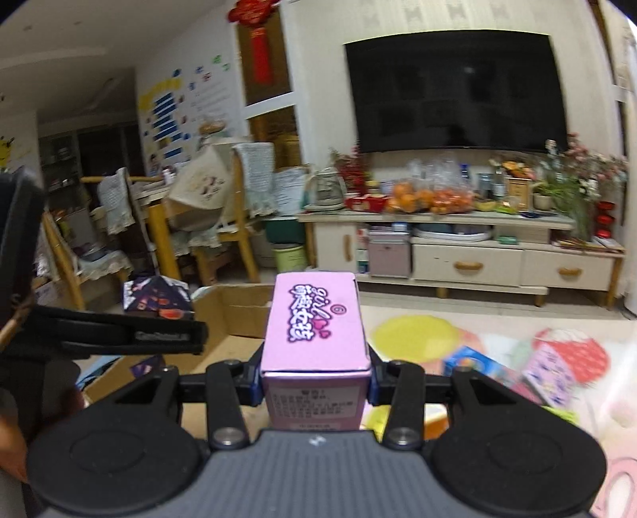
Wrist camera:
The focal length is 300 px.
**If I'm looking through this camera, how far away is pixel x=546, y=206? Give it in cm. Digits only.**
112

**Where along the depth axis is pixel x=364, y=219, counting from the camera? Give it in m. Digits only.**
1.40

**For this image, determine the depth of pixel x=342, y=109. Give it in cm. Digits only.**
151

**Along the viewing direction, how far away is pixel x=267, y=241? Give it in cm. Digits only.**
195

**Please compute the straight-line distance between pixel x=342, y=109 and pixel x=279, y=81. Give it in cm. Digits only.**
48

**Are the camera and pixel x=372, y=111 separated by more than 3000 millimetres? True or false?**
false

